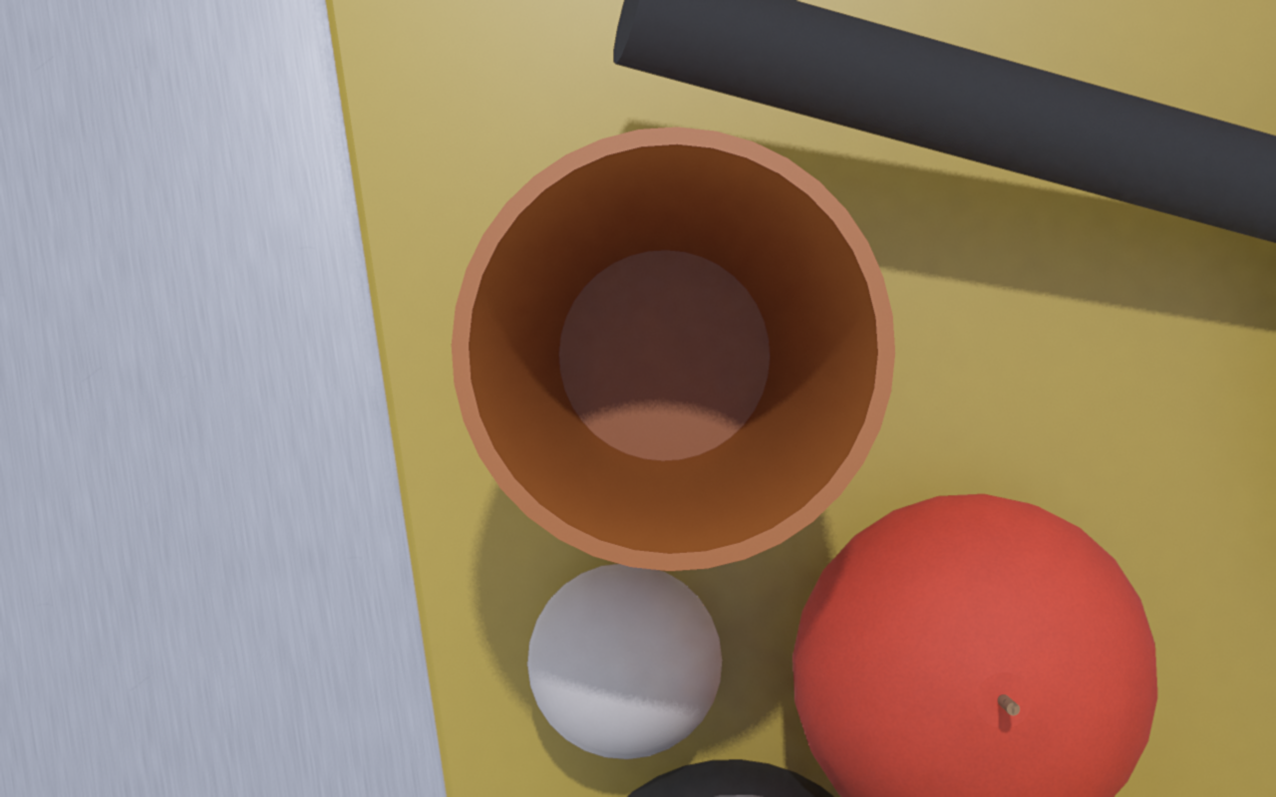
<question>Can you tell how far the spot at pixel [1041, 656] is from the camera? Reply in plain English.</question>
<answer>The camera is 393 mm from the spot at pixel [1041, 656].</answer>
<question>How far from the camera would you say the spot at pixel [1094, 321] is? Reply in plain English.</question>
<answer>Roughly 462 mm.</answer>
<question>Please determine how far apart the ball at [624, 662] and the spot at pixel [1041, 656] are. Reply in plain English.</question>
<answer>Close to 87 mm.</answer>
<question>Seen from the camera, which is farther off, the spot at pixel [717, 560] or the ball at [624, 662]? Reply in plain English.</question>
<answer>The more distant is the ball at [624, 662].</answer>
<question>Judging from the image, how far is the spot at pixel [1120, 137] from the cup at [673, 349]? Reply in plain English.</question>
<answer>It's about 112 mm.</answer>
<question>Are the camera and the cup at [673, 349] separated by more than 250 mm?</question>
<answer>yes</answer>
